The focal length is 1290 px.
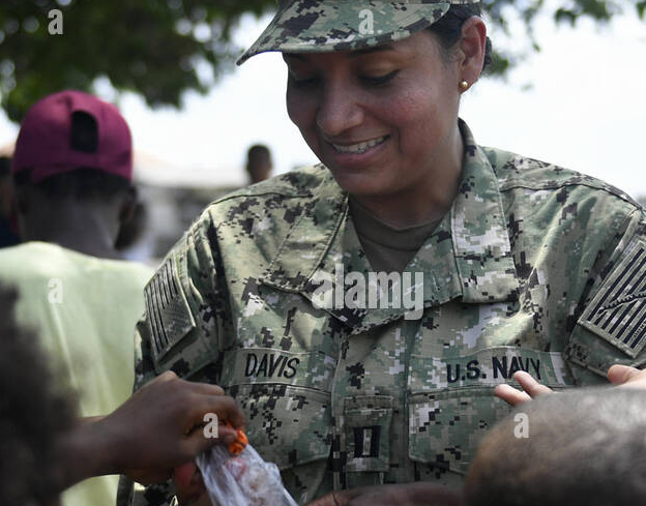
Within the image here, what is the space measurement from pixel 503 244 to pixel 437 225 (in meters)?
0.17

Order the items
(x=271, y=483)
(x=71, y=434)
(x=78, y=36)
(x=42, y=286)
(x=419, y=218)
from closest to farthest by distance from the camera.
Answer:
1. (x=71, y=434)
2. (x=271, y=483)
3. (x=419, y=218)
4. (x=42, y=286)
5. (x=78, y=36)

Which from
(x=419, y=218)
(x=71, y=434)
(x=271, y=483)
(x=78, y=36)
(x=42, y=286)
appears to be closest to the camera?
(x=71, y=434)

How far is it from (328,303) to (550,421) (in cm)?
84

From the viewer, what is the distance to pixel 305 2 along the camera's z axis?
272cm

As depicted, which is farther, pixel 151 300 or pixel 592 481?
pixel 151 300

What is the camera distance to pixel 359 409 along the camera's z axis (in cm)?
250

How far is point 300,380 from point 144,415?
377 mm

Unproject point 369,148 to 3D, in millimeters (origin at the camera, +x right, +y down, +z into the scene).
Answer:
(94, -211, 2628)

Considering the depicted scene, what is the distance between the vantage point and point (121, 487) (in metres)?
2.83

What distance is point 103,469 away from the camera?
2.25m

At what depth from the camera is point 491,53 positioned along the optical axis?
286 centimetres

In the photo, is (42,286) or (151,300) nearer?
(151,300)

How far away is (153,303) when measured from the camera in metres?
2.75

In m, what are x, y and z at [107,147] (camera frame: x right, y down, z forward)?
(-0.64, -0.31, 3.88)

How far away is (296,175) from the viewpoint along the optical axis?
2925 millimetres

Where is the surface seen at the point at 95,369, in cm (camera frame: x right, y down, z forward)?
(-62, 32, 352)

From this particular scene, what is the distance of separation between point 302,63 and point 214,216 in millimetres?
377

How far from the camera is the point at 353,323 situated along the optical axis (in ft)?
8.48

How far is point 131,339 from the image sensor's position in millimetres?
3569

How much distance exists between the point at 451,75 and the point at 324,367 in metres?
0.69

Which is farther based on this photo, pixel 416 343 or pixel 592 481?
pixel 416 343

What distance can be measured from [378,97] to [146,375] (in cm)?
75
